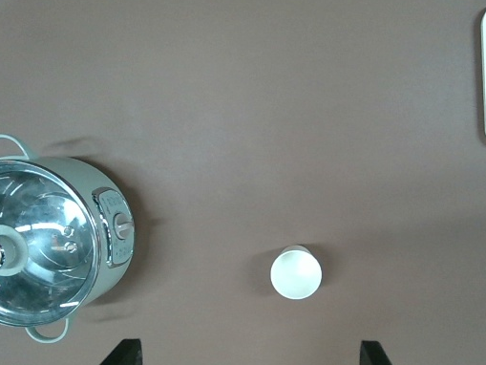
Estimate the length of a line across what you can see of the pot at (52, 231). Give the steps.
Real size ≈ 26.6 cm
Edge pixels: (1, 323), (73, 158)
Apparent size = √((73 - 1)² + (323 - 158)²) = 180 px
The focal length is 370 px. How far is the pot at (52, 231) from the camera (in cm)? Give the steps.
Depth = focal length · real size / apparent size = 370 · 26.6 / 180 = 54.7 cm
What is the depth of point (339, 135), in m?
0.61
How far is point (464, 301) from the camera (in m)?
0.64
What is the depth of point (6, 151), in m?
0.63
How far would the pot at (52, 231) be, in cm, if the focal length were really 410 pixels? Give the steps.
Depth = focal length · real size / apparent size = 410 · 26.6 / 180 = 60.6 cm
